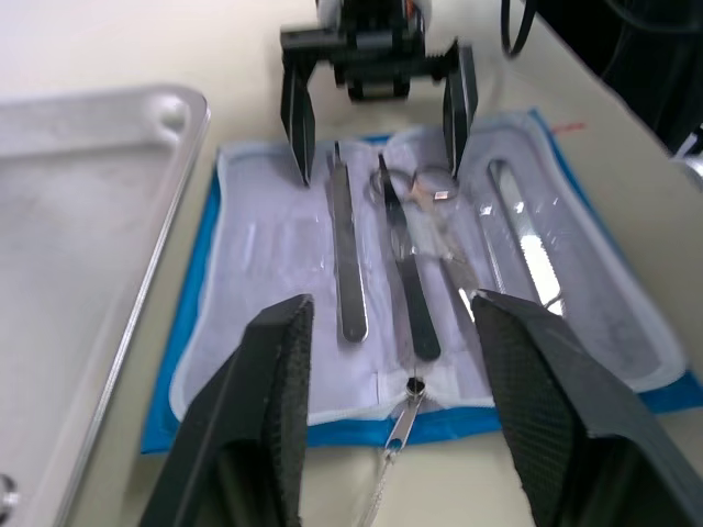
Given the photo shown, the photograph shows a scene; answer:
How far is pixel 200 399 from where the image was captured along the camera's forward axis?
6.5 centimetres

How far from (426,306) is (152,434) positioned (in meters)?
0.102

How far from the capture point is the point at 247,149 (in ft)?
0.788

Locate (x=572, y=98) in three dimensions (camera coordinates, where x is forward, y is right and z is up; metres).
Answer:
(0.239, 0.122, 0.092)

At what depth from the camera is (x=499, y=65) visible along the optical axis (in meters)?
0.275

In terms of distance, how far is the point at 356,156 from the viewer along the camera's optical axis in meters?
0.228

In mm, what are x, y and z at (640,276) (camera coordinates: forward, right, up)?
(158, 106, -4)

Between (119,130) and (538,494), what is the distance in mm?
289

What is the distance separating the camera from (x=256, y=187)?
224 millimetres

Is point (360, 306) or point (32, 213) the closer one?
point (360, 306)

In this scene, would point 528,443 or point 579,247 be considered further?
point 579,247

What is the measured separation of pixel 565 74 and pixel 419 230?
15.7 cm

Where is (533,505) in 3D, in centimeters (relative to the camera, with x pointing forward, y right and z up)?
(7.1, 3.0, -4.0)

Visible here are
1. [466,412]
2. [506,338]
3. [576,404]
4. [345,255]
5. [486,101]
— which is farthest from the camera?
[486,101]

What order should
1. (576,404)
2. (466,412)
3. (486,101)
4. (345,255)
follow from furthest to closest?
(486,101) → (345,255) → (466,412) → (576,404)

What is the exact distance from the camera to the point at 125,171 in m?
0.258

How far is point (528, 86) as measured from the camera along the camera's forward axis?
253 mm

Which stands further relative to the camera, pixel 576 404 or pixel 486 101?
pixel 486 101

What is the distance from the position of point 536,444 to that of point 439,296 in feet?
0.310

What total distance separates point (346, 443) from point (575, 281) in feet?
0.332

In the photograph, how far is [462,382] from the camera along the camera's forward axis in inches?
5.40

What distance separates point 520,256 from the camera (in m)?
0.172
